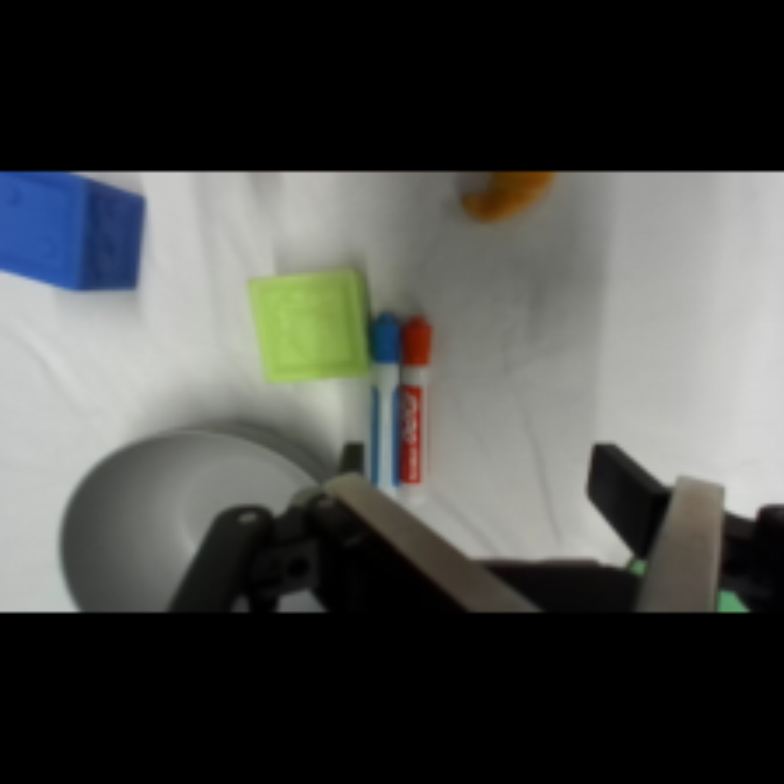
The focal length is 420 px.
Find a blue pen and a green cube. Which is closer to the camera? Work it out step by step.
Blue pen: pixel (386, 337), depth ≈ 24.9 cm
Green cube: pixel (313, 327), depth ≈ 21.7 cm
Depths: 21.7 < 24.9
Answer: green cube
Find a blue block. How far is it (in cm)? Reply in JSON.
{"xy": [61, 229], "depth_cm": 21.1}
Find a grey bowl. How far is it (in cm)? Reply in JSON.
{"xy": [131, 533], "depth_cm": 27.7}
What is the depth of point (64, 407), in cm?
28.4
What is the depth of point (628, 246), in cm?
24.7
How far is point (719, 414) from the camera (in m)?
0.27
